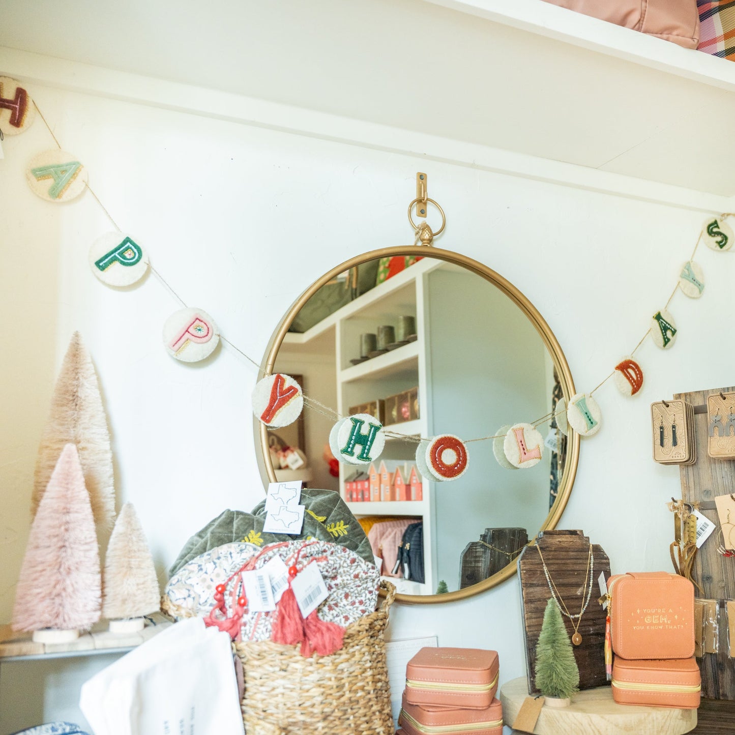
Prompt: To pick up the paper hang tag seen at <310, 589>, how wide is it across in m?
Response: Something like 0.04 m.

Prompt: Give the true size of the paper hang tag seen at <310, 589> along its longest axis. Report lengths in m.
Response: About 0.07 m.

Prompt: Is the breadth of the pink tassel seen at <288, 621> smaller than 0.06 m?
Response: yes

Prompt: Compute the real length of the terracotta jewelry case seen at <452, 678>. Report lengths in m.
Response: It's 0.12 m long.

